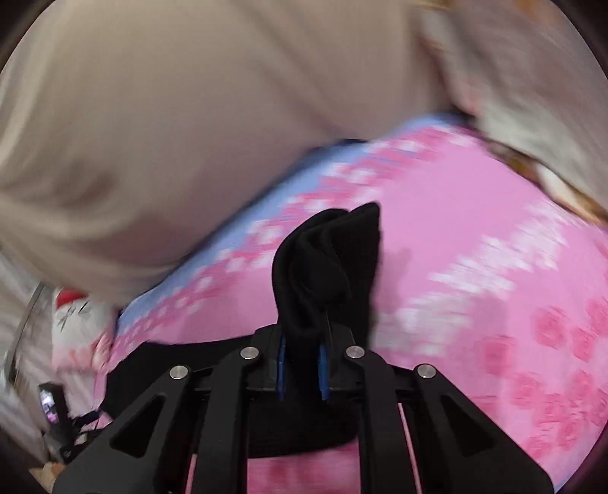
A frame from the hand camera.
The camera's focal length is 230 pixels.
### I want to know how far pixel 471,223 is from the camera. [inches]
about 8.6 in

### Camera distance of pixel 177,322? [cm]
about 46.6 cm

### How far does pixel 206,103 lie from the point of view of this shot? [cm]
about 28.5 cm

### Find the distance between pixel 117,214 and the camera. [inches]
about 14.2 in

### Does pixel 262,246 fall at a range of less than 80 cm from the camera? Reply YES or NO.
YES

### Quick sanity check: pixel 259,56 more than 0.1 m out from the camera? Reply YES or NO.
YES

